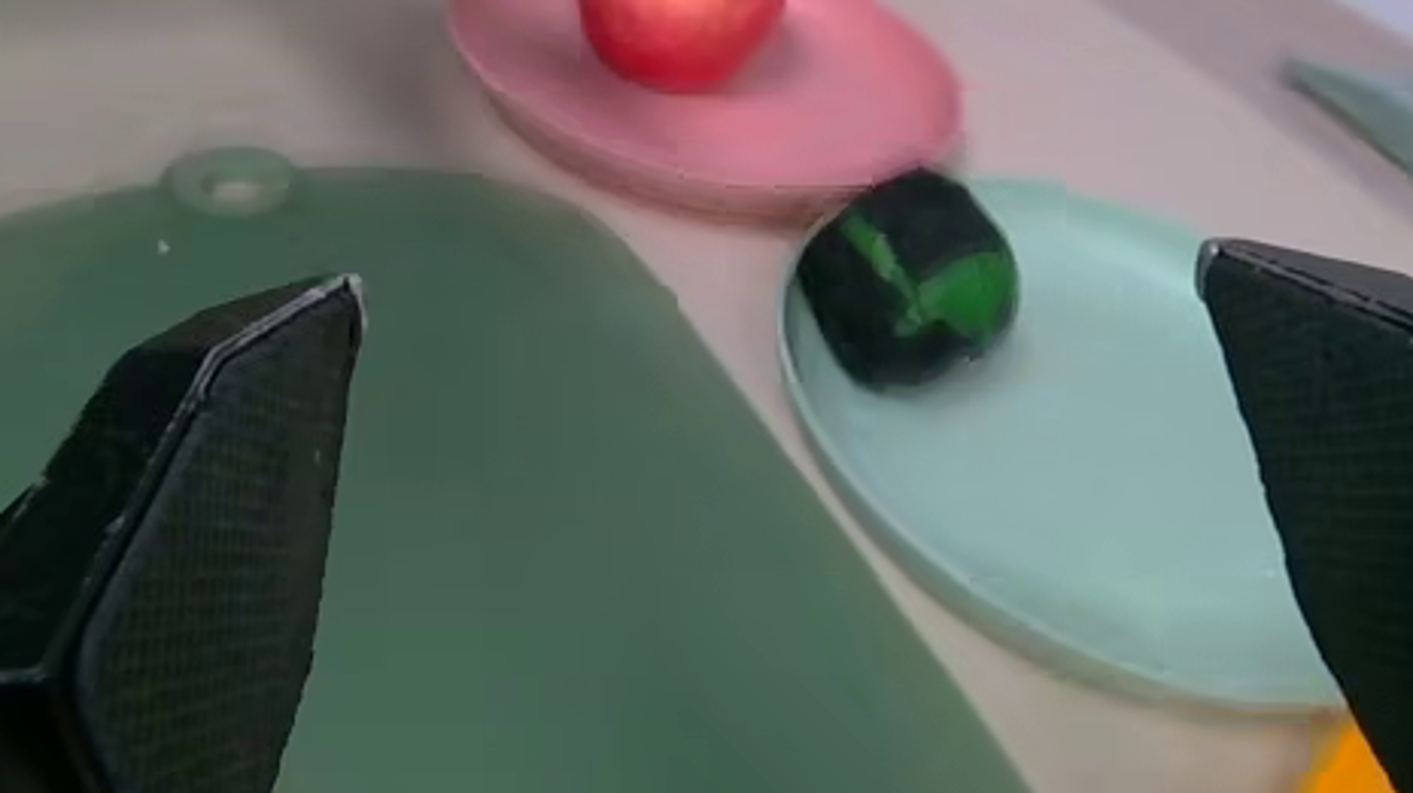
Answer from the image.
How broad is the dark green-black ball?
5.6 cm.
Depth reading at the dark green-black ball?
32.0 cm.
